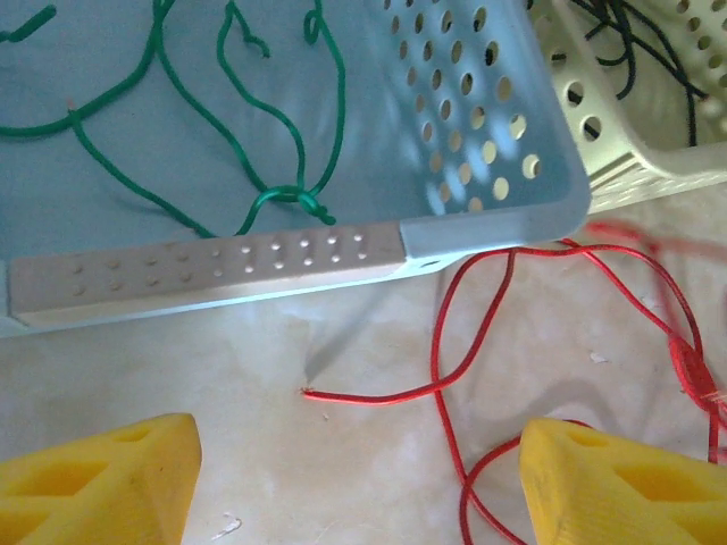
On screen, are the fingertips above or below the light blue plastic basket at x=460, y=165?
Below.
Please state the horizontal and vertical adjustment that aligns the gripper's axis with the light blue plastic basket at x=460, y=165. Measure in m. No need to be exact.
0.04 m right / 0.03 m up.
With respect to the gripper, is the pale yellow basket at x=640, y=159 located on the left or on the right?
Right.
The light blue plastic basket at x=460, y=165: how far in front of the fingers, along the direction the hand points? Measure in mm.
Around 110 mm.
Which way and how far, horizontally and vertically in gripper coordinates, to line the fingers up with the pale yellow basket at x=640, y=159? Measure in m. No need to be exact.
0.09 m right / 0.04 m up.
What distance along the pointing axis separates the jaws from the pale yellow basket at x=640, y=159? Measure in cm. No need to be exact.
Around 8 cm.
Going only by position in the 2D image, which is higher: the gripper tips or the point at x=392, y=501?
The gripper tips.
